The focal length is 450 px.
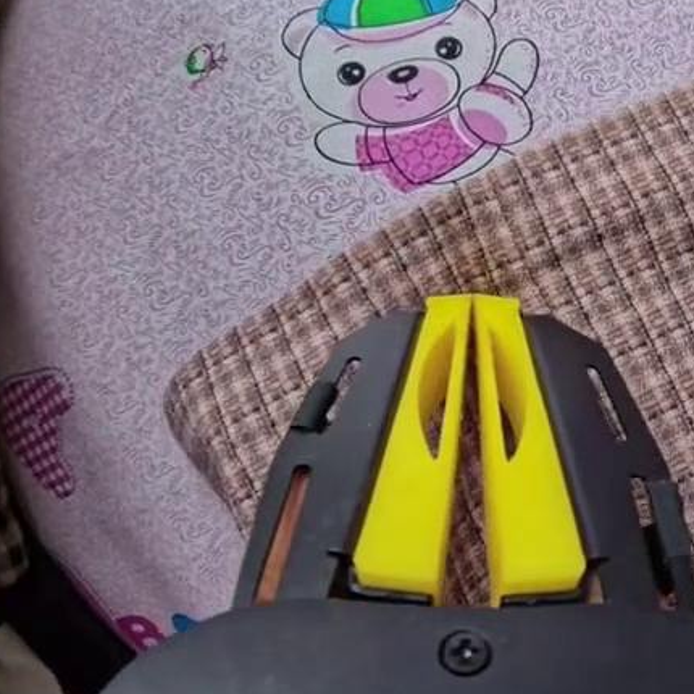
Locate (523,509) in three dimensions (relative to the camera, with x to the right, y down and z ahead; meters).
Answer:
(0.028, 0.028, 0.069)

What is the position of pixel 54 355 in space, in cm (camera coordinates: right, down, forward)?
(-15.7, 0.7, 22.0)

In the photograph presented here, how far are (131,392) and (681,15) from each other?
0.330m

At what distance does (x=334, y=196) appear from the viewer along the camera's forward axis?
184mm

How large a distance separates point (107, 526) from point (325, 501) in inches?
8.58

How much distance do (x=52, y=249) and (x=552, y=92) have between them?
25.4 centimetres

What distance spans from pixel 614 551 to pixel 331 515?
0.046 m

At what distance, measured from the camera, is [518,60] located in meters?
0.162

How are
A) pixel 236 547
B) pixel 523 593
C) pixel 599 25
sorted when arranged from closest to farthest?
pixel 523 593
pixel 599 25
pixel 236 547

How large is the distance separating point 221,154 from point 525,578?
19.6cm

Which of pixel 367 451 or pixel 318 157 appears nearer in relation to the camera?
pixel 367 451

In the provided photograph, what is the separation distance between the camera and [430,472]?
0.078m

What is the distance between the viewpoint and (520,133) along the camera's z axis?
0.167 m

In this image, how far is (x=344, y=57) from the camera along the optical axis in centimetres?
17.5

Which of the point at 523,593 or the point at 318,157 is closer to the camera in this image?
the point at 523,593

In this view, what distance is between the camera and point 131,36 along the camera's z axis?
0.191 metres

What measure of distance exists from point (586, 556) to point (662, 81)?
0.685 feet

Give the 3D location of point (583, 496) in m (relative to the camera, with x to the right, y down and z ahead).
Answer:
(0.039, 0.026, 0.067)

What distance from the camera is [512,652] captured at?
47 mm

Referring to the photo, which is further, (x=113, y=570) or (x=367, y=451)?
(x=113, y=570)

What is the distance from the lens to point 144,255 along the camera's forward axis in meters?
0.203

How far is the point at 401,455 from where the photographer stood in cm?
8.2

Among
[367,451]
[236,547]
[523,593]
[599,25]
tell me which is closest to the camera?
[523,593]
